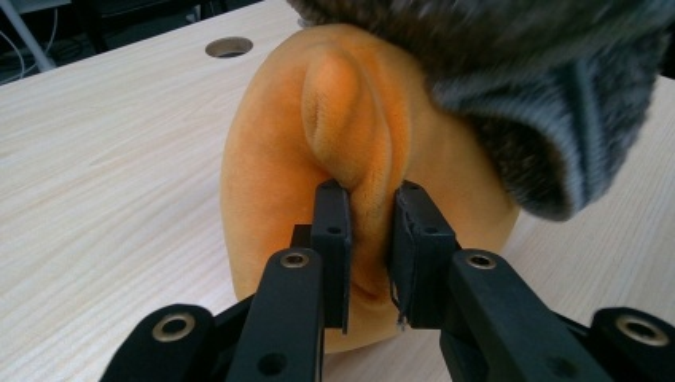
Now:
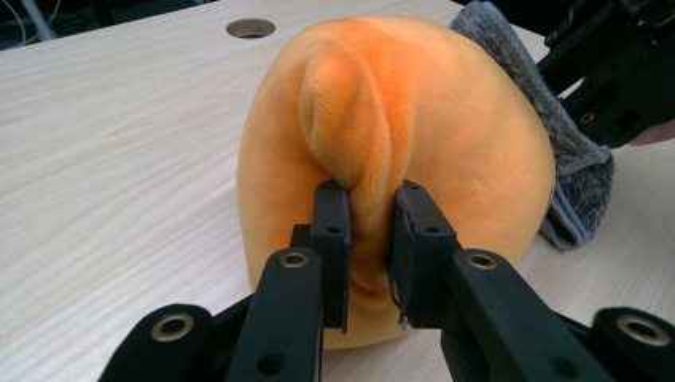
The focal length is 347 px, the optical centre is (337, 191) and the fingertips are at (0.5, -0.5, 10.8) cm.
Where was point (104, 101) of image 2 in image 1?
[88, 130]
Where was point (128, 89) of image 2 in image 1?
[111, 117]
